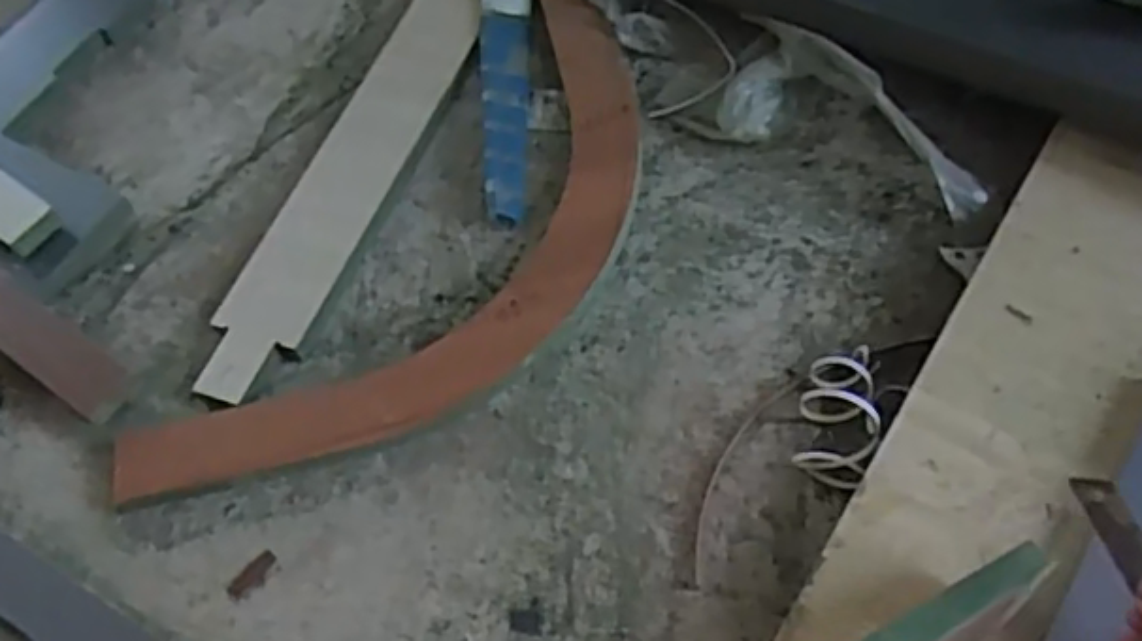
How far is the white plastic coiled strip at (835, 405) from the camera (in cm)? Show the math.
Endpoints: (859, 345), (841, 489)
Actual span ≈ 8.9 cm
Apparent span = √((859 − 841)² + (489 − 345)²) = 145 px
Focal length ≈ 1070 px
Distance = focal length × actual span ÷ apparent span = 1070 × 8.9 ÷ 145 = 65.7 cm
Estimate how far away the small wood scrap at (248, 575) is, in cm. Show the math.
Endpoints: (274, 554), (232, 597)
Actual span ≈ 3.8 cm
Apparent span = √((274 − 232)² + (597 − 554)²) = 60 px
Distance = focal length × actual span ÷ apparent span = 1070 × 3.8 ÷ 60 = 67.8 cm
